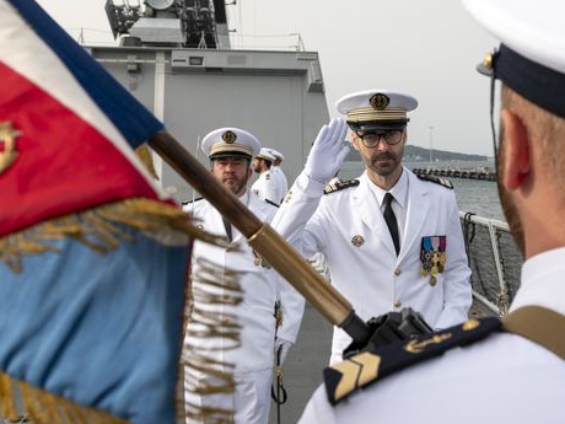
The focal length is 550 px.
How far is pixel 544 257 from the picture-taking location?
2.54 feet

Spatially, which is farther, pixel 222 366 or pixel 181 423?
pixel 222 366

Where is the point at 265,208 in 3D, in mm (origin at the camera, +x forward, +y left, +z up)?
(3911, 119, 26)

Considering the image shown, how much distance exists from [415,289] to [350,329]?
2018mm

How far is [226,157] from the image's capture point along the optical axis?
12.8 feet

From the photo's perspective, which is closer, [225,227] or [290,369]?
[225,227]

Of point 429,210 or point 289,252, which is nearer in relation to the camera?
point 289,252

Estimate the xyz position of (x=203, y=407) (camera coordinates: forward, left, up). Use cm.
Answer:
(85, 12, -30)

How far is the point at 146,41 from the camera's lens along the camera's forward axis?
14.5m

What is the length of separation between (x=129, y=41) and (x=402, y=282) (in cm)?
1288

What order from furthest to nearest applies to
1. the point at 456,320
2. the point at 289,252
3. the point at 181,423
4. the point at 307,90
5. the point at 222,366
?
the point at 307,90
the point at 456,320
the point at 289,252
the point at 222,366
the point at 181,423

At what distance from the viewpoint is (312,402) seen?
0.78 meters

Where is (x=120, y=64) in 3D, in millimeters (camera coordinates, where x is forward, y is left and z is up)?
(12706, 3776, 3445)

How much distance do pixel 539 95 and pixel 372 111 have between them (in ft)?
7.84

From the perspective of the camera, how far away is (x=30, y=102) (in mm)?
895

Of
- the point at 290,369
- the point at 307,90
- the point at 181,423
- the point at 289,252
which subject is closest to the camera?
the point at 181,423

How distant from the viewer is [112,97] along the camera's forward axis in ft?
3.80

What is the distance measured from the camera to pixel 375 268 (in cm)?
304

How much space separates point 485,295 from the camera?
667cm

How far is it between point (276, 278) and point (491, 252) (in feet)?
10.8

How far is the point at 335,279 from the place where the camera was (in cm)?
310

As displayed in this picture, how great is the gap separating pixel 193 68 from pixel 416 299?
1062cm

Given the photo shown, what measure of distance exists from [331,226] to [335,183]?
14.2 inches
